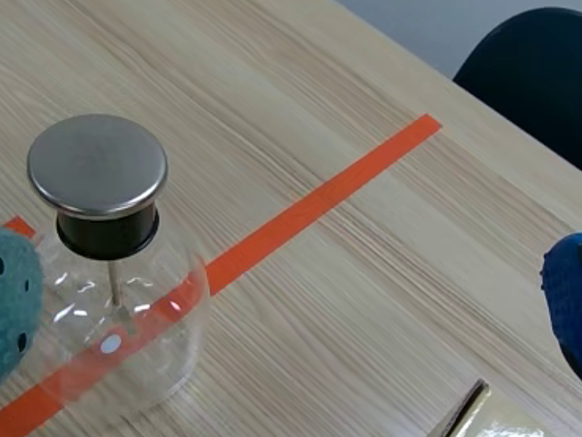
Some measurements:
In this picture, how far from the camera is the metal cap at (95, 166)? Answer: 8.9 in
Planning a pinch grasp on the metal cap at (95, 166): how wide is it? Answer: 1.9 in
